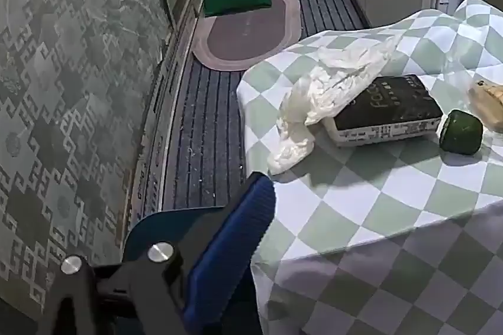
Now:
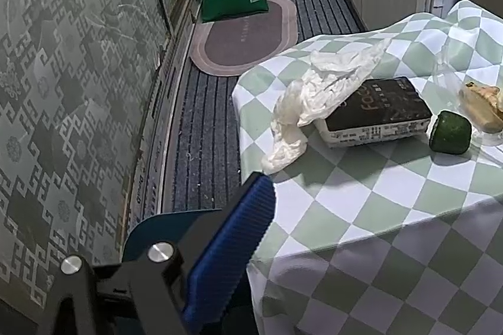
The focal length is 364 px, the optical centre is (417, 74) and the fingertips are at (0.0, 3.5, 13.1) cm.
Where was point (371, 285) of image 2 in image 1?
[380, 288]
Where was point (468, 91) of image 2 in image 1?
[479, 90]
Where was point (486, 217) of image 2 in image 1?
[497, 219]
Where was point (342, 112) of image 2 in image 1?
[351, 111]
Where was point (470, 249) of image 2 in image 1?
[480, 251]
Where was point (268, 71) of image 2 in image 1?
[274, 67]
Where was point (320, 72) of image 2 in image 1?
[328, 69]
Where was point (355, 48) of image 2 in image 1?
[363, 45]
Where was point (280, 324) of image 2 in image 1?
[285, 327]
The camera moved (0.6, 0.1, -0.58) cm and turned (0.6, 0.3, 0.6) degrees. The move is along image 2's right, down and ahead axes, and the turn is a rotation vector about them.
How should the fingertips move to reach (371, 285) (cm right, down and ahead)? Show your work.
Same point in image 1: (380, 288)
Lens distortion: too large to triangulate
Depth ≈ 18.6 cm
Right of the camera ≈ -2.7 cm
Down from the camera ≈ 12.4 cm
From the fingertips = (right, down, depth) - fingertips = (-2.7, 12.4, 18.6) - (0.0, 3.5, 13.1) = (-2.7, 8.9, 5.5) cm
Is that point where the fingertips would close? no
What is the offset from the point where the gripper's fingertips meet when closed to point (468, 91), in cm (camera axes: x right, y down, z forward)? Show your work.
Same point in image 1: (479, 90)
Lens distortion: small
Without the rotation = (479, 90) rotated by (-0.6, -0.3, -0.6) degrees = (477, 93)
Shift in x = 477 - 468 = 9 px, too small to triangulate
Depth ≈ 28.5 cm
Right of the camera = (x - centre x) · depth / focal length = (468 - 417) · 28.5 / 364 = 4.0 cm
Down from the camera = (y - centre y) · depth / focal length = (91 - 74) · 28.5 / 364 = 1.3 cm
From the fingertips = (right, down, depth) - fingertips = (4.0, 1.3, 28.5) - (0.0, 3.5, 13.1) = (4.0, -2.2, 15.4) cm
Is that point where the fingertips would close? no
